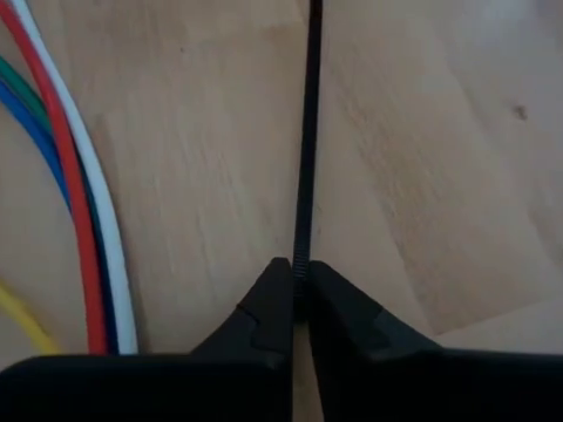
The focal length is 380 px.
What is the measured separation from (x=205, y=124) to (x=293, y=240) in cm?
4.5

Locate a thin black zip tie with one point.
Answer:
(307, 140)

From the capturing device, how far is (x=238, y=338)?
0.205ft

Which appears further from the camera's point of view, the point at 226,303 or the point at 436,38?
the point at 436,38

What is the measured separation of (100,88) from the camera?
0.388ft

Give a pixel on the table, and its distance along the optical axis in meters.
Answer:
[443,152], 0.119 meters

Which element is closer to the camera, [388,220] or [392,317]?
[392,317]

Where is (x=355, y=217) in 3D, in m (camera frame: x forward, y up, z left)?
(0.111, -0.002, -0.021)

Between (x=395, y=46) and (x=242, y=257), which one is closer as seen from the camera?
(x=242, y=257)

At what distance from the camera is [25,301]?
0.099 meters

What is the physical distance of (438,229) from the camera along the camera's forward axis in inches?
4.39

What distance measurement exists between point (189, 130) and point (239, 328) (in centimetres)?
7.1

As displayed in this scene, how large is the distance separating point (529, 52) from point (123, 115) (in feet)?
0.447

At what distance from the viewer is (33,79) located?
0.386 ft

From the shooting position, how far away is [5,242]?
10.3 cm

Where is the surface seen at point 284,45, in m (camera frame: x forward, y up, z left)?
(0.127, 0.056, -0.001)

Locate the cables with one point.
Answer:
[73,176]

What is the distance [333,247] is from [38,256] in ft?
0.273

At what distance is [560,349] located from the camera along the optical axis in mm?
104

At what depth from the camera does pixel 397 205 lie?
0.370ft
